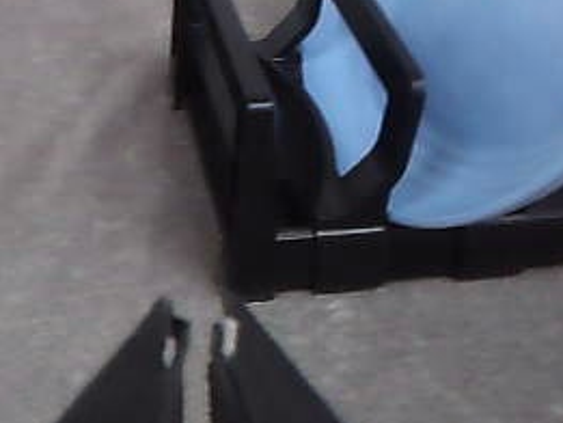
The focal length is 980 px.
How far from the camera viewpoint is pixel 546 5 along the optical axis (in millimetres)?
317

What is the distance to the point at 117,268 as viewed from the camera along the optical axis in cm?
33.0

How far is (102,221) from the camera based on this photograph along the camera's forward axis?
0.347 meters

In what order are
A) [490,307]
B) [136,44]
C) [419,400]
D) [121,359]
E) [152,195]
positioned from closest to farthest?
[121,359] < [419,400] < [490,307] < [152,195] < [136,44]

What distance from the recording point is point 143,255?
1.104ft

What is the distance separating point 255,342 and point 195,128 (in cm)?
28.1

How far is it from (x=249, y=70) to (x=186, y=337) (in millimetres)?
183

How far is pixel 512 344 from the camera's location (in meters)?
0.327

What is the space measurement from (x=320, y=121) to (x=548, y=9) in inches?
3.48

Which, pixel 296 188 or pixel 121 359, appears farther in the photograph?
pixel 296 188

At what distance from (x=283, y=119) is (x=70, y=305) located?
4.30 inches

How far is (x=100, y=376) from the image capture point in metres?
0.105

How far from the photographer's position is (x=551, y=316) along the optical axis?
0.339m

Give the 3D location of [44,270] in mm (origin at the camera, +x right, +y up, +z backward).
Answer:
(-79, -20, -326)

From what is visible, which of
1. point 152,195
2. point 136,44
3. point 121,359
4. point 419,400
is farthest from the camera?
point 136,44

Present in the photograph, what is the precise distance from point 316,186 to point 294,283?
0.109 feet

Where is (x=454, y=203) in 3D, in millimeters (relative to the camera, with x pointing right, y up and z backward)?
(53, 3, -312)

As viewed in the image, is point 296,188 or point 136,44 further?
point 136,44

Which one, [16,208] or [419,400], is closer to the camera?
[419,400]

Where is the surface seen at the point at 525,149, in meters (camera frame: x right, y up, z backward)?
(0.075, 0.019, -0.310)

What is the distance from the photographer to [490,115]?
33.3 centimetres

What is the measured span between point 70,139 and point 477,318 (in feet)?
0.544

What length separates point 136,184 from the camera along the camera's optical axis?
0.364m
